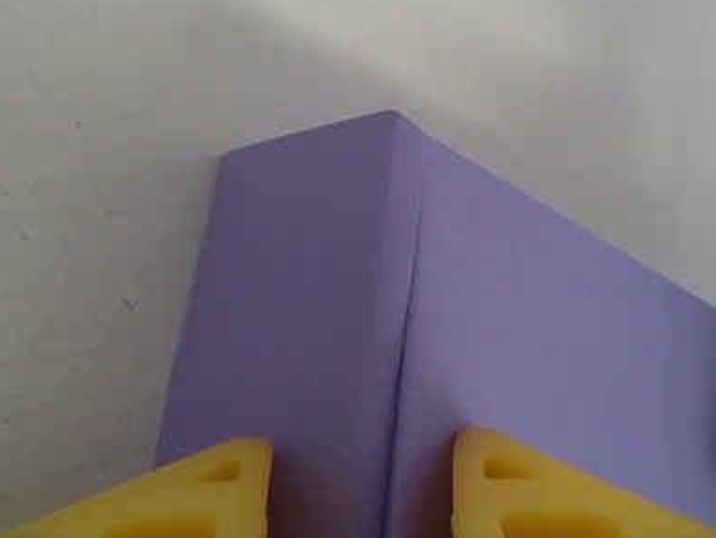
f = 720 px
In this picture, how far from the camera is the spot at pixel (x=468, y=365)?
(A) 0.094 m
(B) 0.027 m
(C) 0.014 m
(D) 0.050 m
A
Depth check: which is nearer the camera, the spot at pixel (x=639, y=166) or the spot at pixel (x=317, y=231)?
(A) the spot at pixel (x=639, y=166)
(B) the spot at pixel (x=317, y=231)
B
What depth does the camera see the spot at pixel (x=356, y=6) at?
(A) 0.096 m
(B) 0.147 m
(C) 0.226 m
B
